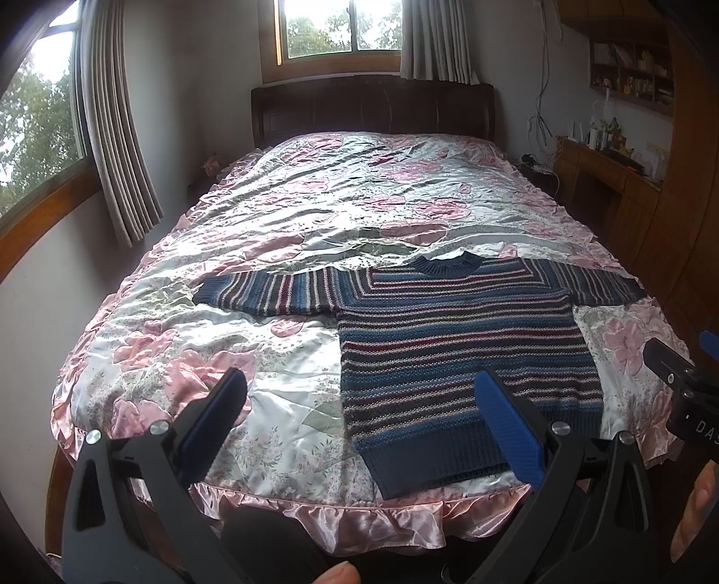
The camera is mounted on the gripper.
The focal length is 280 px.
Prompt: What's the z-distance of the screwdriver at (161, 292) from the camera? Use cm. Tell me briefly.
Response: I can't spot any screwdriver.

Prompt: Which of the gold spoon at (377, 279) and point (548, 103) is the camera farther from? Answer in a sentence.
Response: I don't see the gold spoon anywhere in the frame.

Prompt: Which is the more faraway one, point (466, 174) or point (353, 409)? Tell me briefly.
Response: Point (466, 174), it's more distant.

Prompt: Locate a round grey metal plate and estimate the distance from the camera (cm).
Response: I don't see the round grey metal plate anywhere in the frame.

